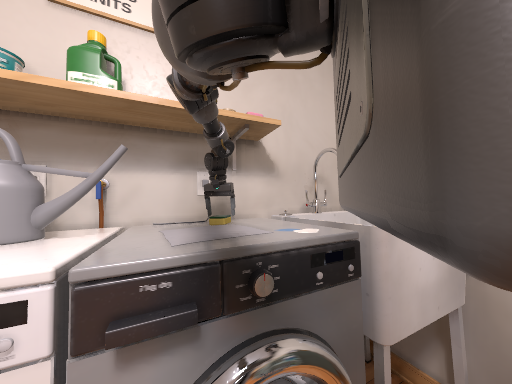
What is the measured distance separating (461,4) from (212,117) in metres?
0.594

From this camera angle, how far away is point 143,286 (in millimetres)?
303

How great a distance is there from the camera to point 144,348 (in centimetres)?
30.3

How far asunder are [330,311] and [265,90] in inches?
43.52

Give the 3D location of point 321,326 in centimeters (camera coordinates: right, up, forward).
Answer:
(15.3, -31.5, 45.4)

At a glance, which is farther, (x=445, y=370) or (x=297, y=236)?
(x=445, y=370)

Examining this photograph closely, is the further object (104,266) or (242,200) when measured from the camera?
(242,200)

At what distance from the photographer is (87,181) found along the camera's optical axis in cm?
53.0

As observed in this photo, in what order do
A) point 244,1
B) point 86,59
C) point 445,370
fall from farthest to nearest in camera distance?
point 445,370
point 86,59
point 244,1

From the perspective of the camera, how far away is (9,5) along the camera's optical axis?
0.689 metres

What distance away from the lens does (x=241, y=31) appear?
5.19 inches

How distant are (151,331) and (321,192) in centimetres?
116.1

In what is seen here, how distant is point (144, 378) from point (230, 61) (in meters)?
0.446

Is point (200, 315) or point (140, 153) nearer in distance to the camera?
point (200, 315)

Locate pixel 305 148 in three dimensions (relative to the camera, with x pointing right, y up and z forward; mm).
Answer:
(314, 276, 1230)

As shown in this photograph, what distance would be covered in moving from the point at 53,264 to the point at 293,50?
0.425m

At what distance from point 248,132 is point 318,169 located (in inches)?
22.31

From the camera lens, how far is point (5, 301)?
0.254 m

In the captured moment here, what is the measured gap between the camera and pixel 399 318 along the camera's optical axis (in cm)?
55.8

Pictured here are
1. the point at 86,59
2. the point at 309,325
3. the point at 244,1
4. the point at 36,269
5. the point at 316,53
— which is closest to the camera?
the point at 244,1

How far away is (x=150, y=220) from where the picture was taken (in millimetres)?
840

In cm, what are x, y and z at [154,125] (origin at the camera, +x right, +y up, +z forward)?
(-43.8, 28.7, 83.5)

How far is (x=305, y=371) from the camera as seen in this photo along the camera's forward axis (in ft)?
1.237
